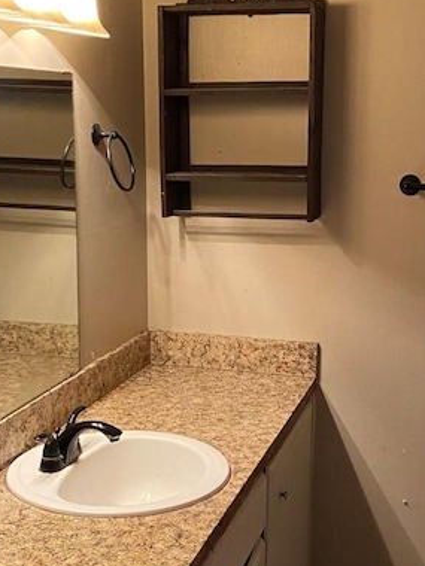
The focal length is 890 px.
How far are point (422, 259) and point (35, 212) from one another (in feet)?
3.44

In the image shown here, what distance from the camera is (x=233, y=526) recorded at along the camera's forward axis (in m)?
1.77

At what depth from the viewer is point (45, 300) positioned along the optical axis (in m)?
2.04

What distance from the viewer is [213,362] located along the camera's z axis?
2587 millimetres

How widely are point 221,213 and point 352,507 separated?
94 centimetres

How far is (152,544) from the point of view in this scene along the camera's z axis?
5.02 ft

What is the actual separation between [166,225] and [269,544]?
96cm

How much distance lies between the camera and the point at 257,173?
2.38m

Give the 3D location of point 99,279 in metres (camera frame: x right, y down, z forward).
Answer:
(-0.29, -0.01, 2.30)

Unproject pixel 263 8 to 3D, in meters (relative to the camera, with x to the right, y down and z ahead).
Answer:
(0.13, -0.72, 2.34)

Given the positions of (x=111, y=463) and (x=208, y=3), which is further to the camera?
(x=208, y=3)

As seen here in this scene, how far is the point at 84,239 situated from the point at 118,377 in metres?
0.42

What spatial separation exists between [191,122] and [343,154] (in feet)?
1.43

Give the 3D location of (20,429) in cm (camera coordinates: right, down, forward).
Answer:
(-41, 31, 191)

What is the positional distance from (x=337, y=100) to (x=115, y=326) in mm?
856

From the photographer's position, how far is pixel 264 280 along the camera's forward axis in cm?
253

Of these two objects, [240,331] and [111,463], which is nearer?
[111,463]

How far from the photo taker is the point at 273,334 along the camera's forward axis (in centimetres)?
255

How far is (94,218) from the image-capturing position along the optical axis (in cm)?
225

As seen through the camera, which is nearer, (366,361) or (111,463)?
(111,463)

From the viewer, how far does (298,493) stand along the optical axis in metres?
2.37
